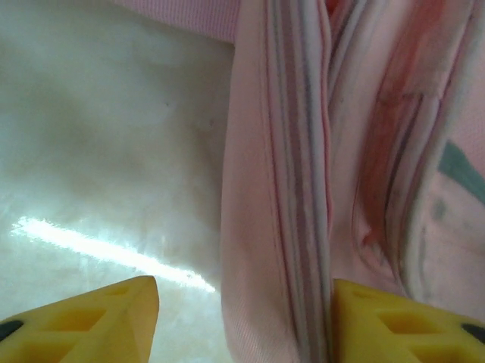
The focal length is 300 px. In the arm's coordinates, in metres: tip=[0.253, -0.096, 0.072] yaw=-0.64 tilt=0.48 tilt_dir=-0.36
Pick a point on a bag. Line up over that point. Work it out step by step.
Bag: pixel (414, 54)
Going straight down, the gripper lands at: (185, 219)
Gap right in the image ≈ 0.109 m
Gap up in the image ≈ 0.078 m
Image right, in the arm's axes = (cos(yaw), sin(yaw)) = (cos(-0.64), sin(-0.64)) = (0.802, -0.597)
Image up, in the arm's axes = (-sin(yaw), cos(yaw)) = (0.597, 0.802)
Move = gap right × image right + gap up × image up = 0.109 × (0.802, -0.597) + 0.078 × (0.597, 0.802) = (0.134, -0.003) m
Goal = tip + move = (0.253, -0.096) + (0.134, -0.003) = (0.387, -0.099) m
Length of the move = √(0.134² + (-0.003)²) = 0.134 m
Lined up to begin with (within 0.02 m)? 0.134 ≥ 0.02, so no
